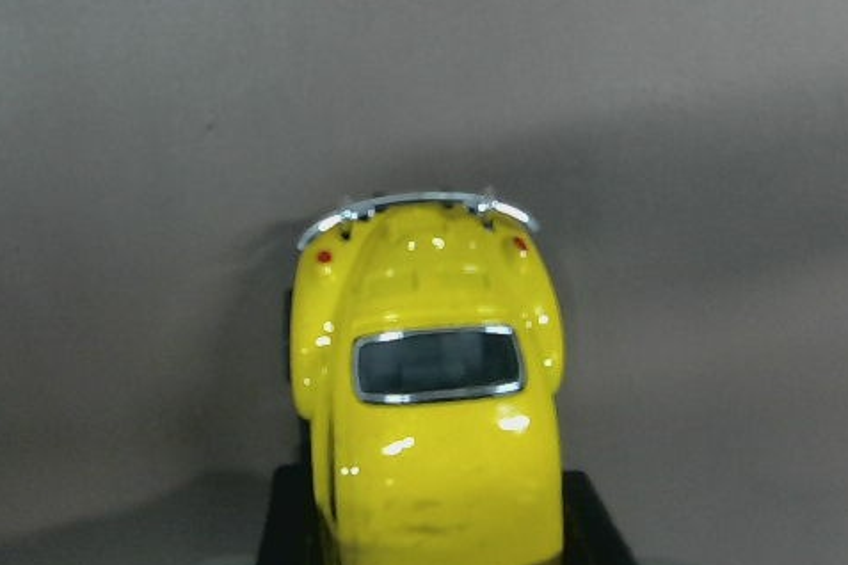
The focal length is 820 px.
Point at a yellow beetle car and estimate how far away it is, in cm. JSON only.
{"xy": [425, 326], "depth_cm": 12.9}
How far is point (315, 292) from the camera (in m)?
0.136
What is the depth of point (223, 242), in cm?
16.4
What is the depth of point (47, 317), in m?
0.163
